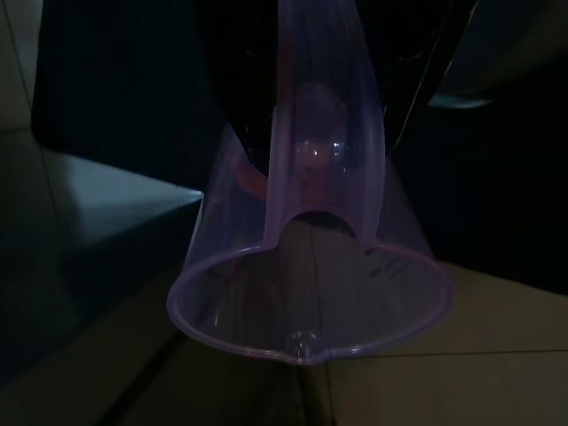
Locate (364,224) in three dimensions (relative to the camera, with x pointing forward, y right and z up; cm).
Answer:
(8.3, 1.8, -0.2)

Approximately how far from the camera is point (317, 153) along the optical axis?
0.273 ft

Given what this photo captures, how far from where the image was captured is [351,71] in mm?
85

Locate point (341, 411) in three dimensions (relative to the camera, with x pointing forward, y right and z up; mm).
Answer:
(873, 134, -481)

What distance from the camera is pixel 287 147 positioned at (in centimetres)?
7.8

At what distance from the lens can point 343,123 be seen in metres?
0.084

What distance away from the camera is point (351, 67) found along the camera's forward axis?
0.278 feet

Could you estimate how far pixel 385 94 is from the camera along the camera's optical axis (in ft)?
0.237

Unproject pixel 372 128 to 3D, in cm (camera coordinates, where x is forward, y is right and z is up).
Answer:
(7.7, 1.8, 1.9)

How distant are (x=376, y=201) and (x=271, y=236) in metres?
0.026

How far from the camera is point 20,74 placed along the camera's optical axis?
73.9 cm

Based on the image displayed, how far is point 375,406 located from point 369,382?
6.3 centimetres

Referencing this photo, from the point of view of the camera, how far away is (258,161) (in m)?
0.085

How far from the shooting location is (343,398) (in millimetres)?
869
